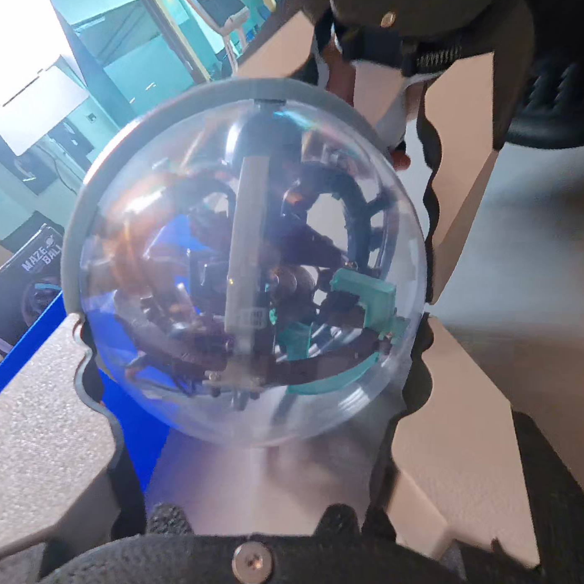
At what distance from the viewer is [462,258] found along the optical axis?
0.234m

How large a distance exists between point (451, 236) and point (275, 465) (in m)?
0.151

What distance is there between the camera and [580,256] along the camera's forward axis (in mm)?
194

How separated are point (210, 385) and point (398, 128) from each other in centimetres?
18.5

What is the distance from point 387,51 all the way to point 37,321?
1.378 ft

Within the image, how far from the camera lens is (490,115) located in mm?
158

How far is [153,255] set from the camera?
0.109 m

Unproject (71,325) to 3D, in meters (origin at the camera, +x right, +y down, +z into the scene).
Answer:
(-0.074, 0.012, 0.104)

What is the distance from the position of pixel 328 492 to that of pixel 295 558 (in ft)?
0.438

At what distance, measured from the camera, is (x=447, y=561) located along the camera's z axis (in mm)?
56

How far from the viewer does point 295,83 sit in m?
0.119

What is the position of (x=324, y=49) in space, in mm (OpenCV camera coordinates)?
(14, -125, 199)

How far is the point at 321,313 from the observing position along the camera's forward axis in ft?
0.377

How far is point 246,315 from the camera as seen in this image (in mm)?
105

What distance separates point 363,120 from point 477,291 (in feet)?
0.426

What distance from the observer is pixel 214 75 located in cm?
535.4

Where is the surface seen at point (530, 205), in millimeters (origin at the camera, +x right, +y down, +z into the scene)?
(146, -50, 238)
